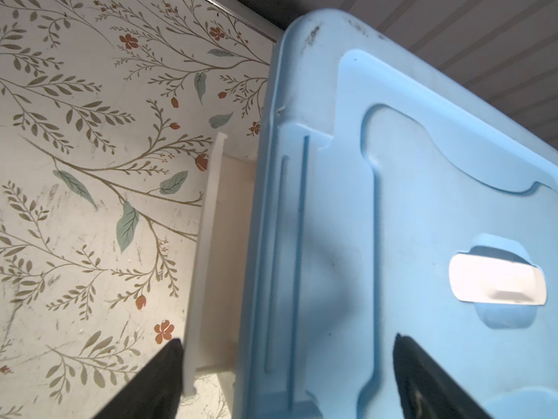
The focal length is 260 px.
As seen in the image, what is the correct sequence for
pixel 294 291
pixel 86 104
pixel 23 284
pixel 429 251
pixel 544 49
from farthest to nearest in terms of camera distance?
pixel 544 49
pixel 86 104
pixel 23 284
pixel 429 251
pixel 294 291

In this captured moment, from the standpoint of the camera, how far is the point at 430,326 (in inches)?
5.01

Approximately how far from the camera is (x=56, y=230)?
0.214m

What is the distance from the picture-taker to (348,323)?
0.107m

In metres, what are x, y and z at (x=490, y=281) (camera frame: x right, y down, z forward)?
(0.129, 0.041, 0.154)

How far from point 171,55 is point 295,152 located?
24.0 centimetres

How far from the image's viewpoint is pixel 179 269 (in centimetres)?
24.8

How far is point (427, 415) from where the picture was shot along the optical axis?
7.6cm

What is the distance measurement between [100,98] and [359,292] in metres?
0.265

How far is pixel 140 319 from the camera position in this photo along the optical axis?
0.230 metres

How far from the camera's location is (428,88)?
15.0 cm

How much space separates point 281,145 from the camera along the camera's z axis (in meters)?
0.106

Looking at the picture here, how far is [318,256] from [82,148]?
23.0cm

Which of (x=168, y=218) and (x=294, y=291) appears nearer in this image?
(x=294, y=291)

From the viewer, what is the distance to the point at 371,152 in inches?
5.02

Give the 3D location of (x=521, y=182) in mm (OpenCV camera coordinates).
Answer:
(189, -20, 195)

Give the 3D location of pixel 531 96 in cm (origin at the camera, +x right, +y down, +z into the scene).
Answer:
(39.3, -16.4, 38.4)

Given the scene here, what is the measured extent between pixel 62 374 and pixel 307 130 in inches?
9.61

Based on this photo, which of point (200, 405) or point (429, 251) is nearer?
point (429, 251)

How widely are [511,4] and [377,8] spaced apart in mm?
147

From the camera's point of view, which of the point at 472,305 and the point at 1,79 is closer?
the point at 472,305

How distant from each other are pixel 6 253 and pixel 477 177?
336 millimetres

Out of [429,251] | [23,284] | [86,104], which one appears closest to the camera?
[429,251]
